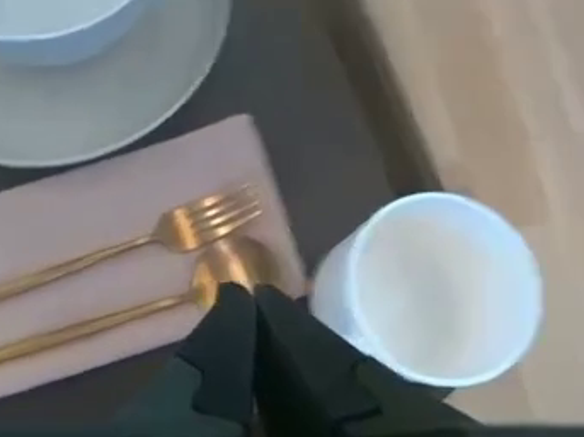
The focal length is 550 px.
What's the as-the-crow-flies distance from pixel x=281, y=160 to pixel x=581, y=383 in cm? Return JSON. Answer: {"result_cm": 22.2}
What's the as-the-crow-flies distance from pixel x=320, y=364 to pixel x=257, y=242 in cm? Return JSON. Answer: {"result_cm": 25.1}
What's the as-the-crow-flies distance from pixel x=174, y=201 to pixel x=549, y=252 in cm? Return JSON. Answer: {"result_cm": 23.6}
How far is pixel x=257, y=242 from me, looking through this camera in cm? Return JSON. Answer: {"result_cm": 32.6}
